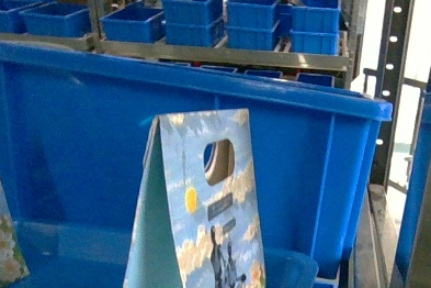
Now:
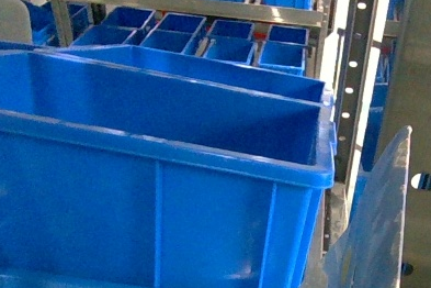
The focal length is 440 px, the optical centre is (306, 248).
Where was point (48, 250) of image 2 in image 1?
[103, 200]
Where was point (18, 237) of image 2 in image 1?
[74, 188]
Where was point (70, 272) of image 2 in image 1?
[123, 224]
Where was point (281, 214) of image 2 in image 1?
[338, 151]
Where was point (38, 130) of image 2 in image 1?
[104, 69]
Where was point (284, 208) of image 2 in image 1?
[341, 143]
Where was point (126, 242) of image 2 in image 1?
hidden
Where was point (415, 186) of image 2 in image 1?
out of view
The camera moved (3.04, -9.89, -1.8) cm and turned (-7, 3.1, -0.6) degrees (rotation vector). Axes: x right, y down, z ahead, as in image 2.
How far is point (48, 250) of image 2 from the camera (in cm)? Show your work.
Match in image 1: (103, 200)
Lens distortion: small
Corrected for the turn = (103, 200) rotated by (7, -3.1, 0.6) degrees = (69, 140)
Disparity in y = 140 − 250 = -110 px
Pixels from centre = 140 − 248 = -108 px
Depth = (focal length × move down − pixels from centre × move ahead) / disparity = (440 × (-9.89) − (-108) × (-1.8)) / (-110) = (-4351.6 − 194.4) / (-110) = -4546 / (-110) = 41.3 cm
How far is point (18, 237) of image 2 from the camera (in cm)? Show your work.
Match in image 1: (74, 188)
Lens distortion: small
Corrected for the turn = (74, 188) rotated by (7, -3.1, 0.6) degrees = (37, 126)
Disparity in y = 126 − 237 = -111 px
Pixels from centre = 126 − 248 = -122 px
Depth = (focal length × move down − pixels from centre × move ahead) / disparity = (440 × (-9.89) − (-122) × (-1.8)) / (-111) = (-4351.6 − 219.6) / (-111) = -4571.2 / (-111) = 41.2 cm
